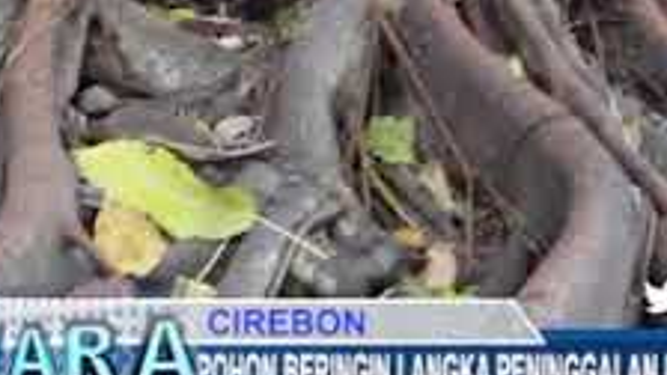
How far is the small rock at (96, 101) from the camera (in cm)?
237.1
